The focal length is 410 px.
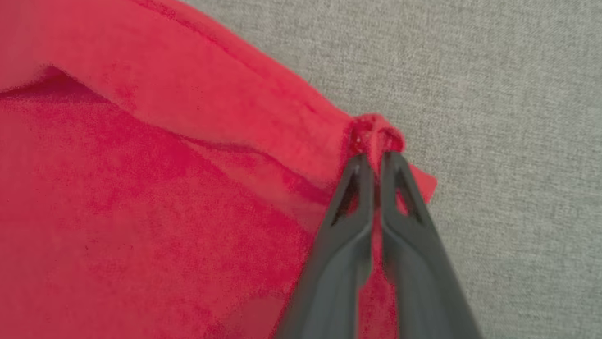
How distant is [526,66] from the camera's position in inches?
6.05

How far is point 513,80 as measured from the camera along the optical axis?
15.4 cm

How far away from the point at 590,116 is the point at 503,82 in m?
0.041

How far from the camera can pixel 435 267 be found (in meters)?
0.068

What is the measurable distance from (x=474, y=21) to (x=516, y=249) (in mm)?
94

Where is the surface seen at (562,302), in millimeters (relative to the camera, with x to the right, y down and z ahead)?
(103, 53, 152)

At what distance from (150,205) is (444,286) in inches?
4.70

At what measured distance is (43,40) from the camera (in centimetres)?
14.3

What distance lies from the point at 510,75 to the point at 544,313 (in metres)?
0.096

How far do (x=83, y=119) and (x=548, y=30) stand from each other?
18.8cm

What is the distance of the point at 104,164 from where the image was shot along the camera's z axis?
157 millimetres

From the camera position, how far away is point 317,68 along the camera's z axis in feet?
0.513

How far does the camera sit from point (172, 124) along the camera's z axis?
144 mm

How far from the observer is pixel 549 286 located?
0.498 ft

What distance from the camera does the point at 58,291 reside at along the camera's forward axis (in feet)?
0.512

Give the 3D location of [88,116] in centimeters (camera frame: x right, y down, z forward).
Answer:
(-7.7, -2.0, 15.7)

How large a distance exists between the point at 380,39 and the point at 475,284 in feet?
0.338

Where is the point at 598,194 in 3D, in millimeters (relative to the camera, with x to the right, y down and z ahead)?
(121, 11, 151)
